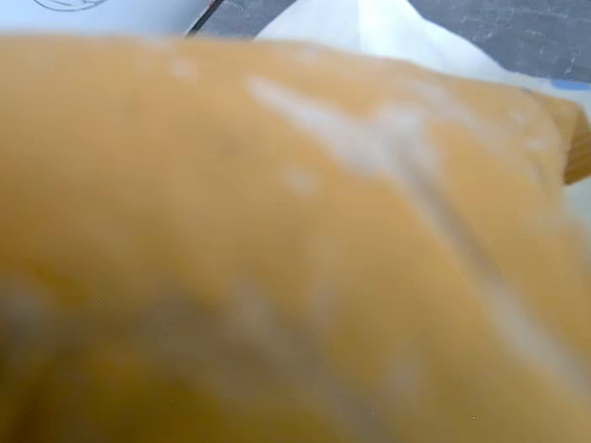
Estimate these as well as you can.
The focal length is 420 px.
sensor-to-point (574, 41) distance (cm): 44.6
sensor-to-point (486, 6) distance (cm): 47.8
sensor-to-point (526, 29) distance (cm): 46.0
sensor-to-point (573, 40) distance (cm): 44.7
